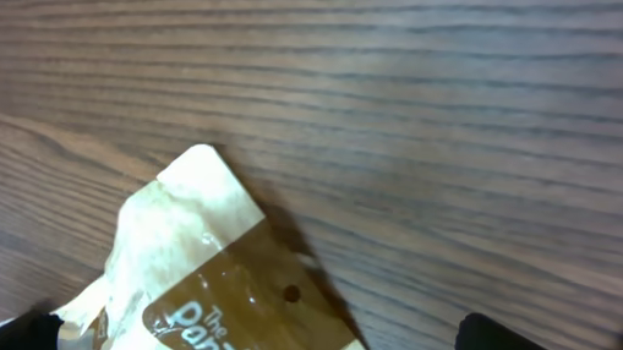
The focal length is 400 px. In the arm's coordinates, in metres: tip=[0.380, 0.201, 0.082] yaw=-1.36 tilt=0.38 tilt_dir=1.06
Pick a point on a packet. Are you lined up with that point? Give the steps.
Packet: at (203, 321)
Where the gripper would land: (325, 230)
Gap right in the picture ≈ -0.044 m
Gap up in the picture ≈ -0.035 m
Picture right, in the arm's axes = (cos(yaw), sin(yaw)) = (cos(-1.36), sin(-1.36)) = (0.209, -0.978)
Picture up, in the arm's axes = (-sin(yaw), cos(yaw)) = (0.978, 0.209)
Move = gap right * picture right + gap up * picture up = -0.044 * (0.209, -0.978) + (-0.035) * (0.978, 0.209) = (-0.043, 0.036) m
Target = tip + move = (0.380, 0.201) + (-0.043, 0.036) = (0.337, 0.237) m
Length of the move = sqrt((-0.043)^2 + 0.036^2) = 0.056 m
Lined up (within 0.02 m)? 0.056 >= 0.02, so no
